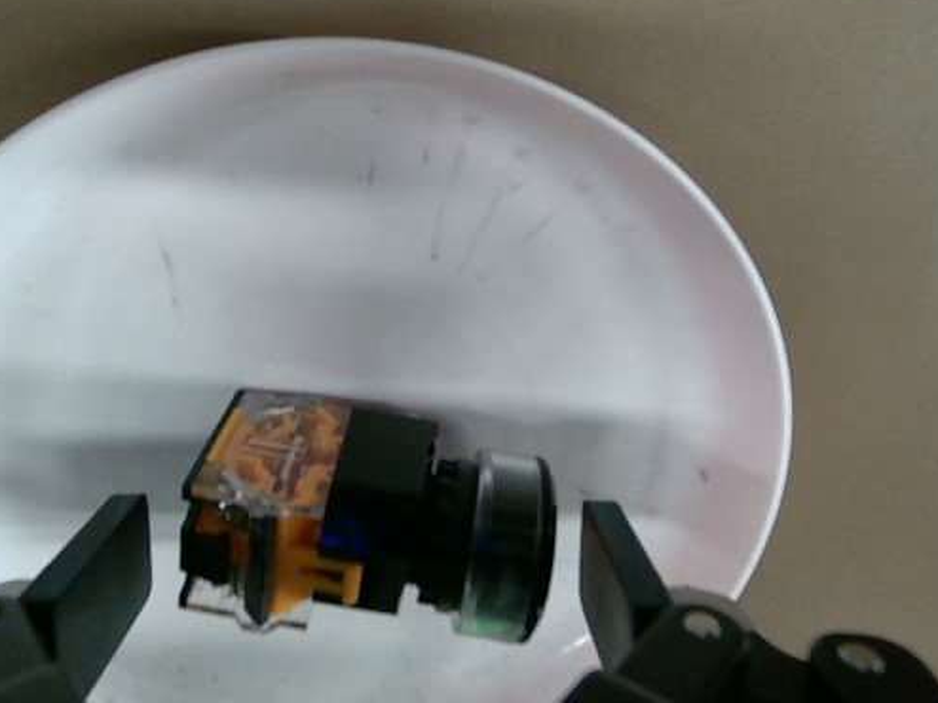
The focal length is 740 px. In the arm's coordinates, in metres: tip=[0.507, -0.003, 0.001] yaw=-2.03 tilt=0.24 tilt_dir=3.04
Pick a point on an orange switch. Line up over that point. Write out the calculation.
Orange switch: pixel (361, 513)
Spot straight below the gripper: (371, 499)
Error right in the picture: about -0.003 m
Error up in the picture: about 0.024 m
Picture right, in the arm's axes = (cos(yaw), sin(yaw)) = (cos(-2.03), sin(-2.03)) = (-0.443, -0.896)
Picture up, in the arm's axes = (-sin(yaw), cos(yaw)) = (0.896, -0.443)
Move = error right * picture right + error up * picture up = -0.003 * (-0.443, -0.896) + 0.024 * (0.896, -0.443) = (0.023, -0.008) m
Target = tip + move = (0.507, -0.003) + (0.023, -0.008) = (0.530, -0.011) m
Distance to move = sqrt(0.023^2 + (-0.008)^2) = 0.024 m
Lined up to begin with (within 0.02 m)? 0.024 >= 0.02, so no
